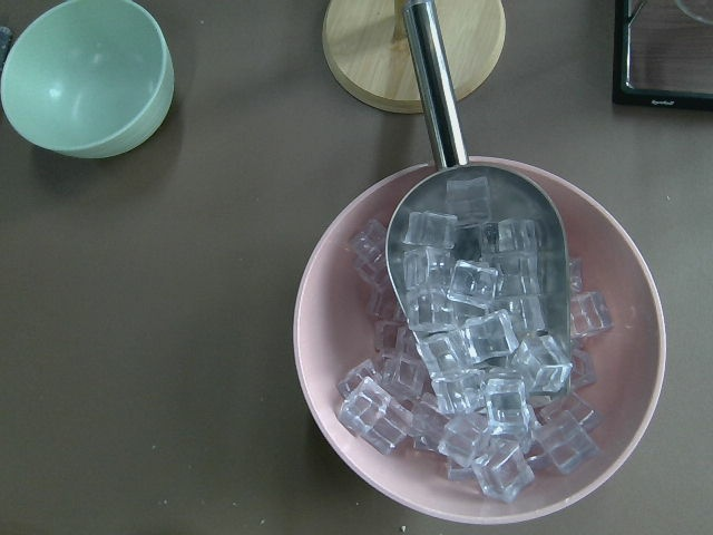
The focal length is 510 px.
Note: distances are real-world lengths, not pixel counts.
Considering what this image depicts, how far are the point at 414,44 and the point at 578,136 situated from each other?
18.3cm

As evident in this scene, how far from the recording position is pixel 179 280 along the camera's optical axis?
1.332ft

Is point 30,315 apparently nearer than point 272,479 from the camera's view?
No

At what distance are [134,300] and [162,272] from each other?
3.0 cm

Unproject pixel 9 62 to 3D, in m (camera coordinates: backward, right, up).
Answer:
(-0.400, -0.272, 0.158)

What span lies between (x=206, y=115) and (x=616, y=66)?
0.334 metres

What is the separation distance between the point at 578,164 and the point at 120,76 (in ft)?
1.260

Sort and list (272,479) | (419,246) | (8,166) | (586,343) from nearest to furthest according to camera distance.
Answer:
(419,246) → (586,343) → (272,479) → (8,166)

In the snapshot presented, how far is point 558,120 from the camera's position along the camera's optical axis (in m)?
0.403

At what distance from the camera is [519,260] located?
294 mm

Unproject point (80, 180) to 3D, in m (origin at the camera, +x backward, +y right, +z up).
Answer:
(-0.435, -0.234, 0.073)

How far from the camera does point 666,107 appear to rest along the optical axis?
394 mm

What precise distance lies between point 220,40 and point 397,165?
0.197m

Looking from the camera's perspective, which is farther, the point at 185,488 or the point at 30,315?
the point at 30,315

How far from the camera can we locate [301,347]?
0.290 meters

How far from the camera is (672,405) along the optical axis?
35.0cm

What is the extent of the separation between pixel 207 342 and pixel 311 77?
23.4 cm

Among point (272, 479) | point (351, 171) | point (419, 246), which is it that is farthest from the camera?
point (351, 171)

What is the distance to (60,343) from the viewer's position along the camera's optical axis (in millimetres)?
404

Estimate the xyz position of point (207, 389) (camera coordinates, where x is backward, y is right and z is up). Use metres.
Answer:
(-0.385, -0.112, -0.092)

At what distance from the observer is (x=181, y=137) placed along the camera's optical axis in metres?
0.434

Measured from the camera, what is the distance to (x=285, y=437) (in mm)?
371
